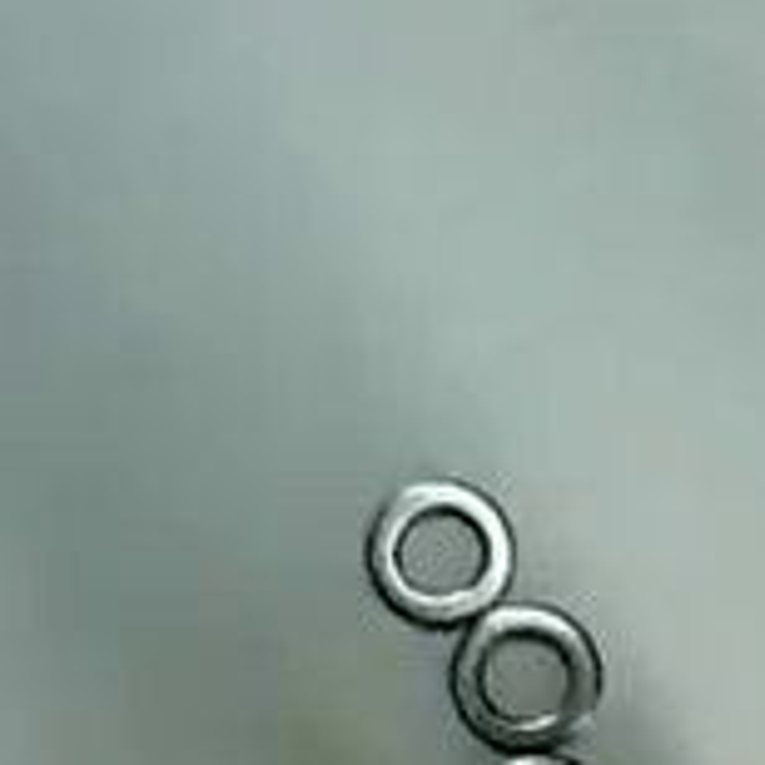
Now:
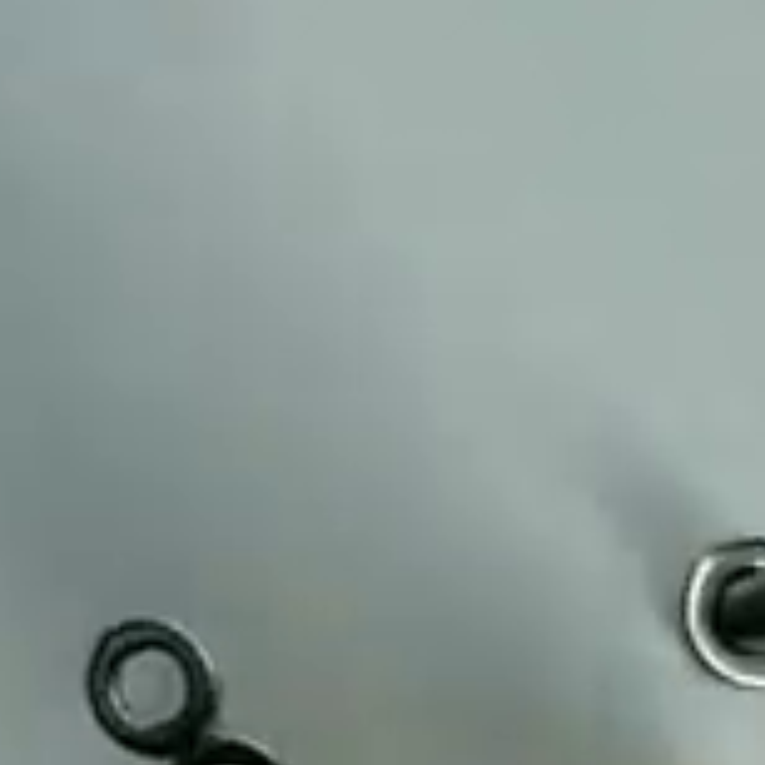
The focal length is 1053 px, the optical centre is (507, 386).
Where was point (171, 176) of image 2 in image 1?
[459, 60]
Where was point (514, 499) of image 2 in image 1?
out of view
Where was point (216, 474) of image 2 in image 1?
[524, 352]
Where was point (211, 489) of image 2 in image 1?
[518, 367]
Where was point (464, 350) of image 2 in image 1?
out of view
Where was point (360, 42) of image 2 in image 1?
out of view
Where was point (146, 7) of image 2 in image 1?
out of view
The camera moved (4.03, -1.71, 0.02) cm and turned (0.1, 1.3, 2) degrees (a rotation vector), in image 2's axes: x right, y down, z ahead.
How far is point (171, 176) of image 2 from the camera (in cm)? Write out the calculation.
Match in image 1: (459, 60)
Lens distortion: too large to triangulate
Depth ≈ 15.9 cm
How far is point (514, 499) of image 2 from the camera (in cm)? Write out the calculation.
Match in image 1: out of view, so can't triangulate
Depth ≈ 14.5 cm
